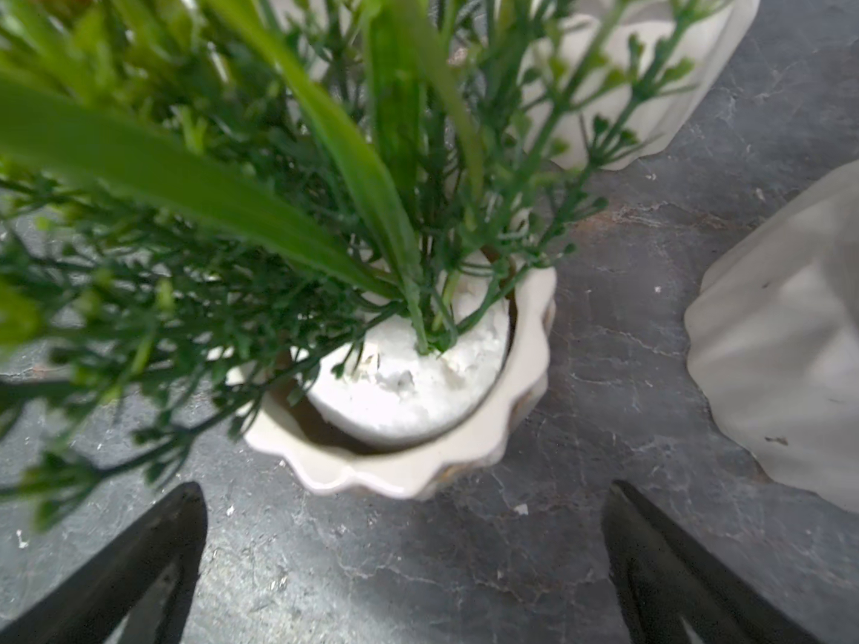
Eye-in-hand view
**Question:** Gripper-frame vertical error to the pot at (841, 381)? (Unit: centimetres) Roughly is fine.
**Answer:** 3 up

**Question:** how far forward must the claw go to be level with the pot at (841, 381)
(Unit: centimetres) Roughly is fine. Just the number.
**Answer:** 1

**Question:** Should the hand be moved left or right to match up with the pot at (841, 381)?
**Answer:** right

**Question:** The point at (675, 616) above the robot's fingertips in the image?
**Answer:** no

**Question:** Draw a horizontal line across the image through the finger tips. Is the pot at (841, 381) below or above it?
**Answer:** above

